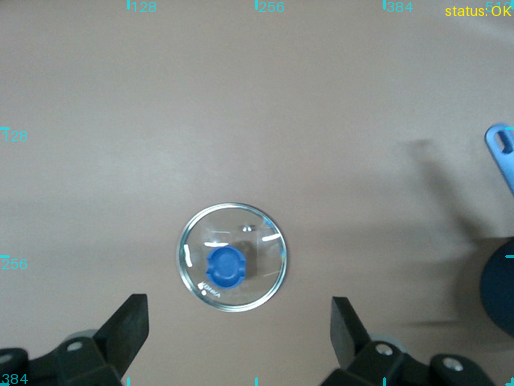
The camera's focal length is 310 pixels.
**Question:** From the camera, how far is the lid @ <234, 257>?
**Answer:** 43.9 cm

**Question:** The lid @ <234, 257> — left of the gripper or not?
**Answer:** yes

